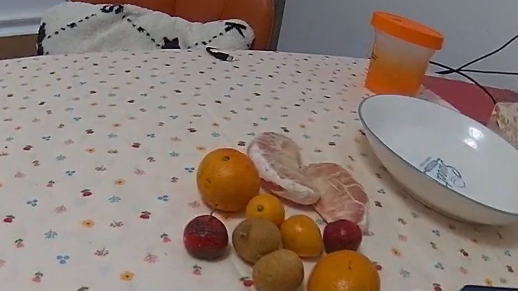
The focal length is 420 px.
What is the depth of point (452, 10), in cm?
95.8
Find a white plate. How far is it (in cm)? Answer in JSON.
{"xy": [456, 164], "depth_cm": 37.6}
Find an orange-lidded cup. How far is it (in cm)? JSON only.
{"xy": [402, 50], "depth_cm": 46.8}
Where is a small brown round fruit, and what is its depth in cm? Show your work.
Pixel: (278, 273)
Endpoints: (254, 283), (303, 265)
Span in the image = sqrt((303 - 254)^2 + (283 - 265)^2) = 52 px
Real span ≈ 2.8 cm
Depth = focal length * real span / span in the image = 420 * 2.8 / 52 = 22.6 cm
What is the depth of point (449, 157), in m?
0.383
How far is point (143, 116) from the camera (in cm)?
38.3
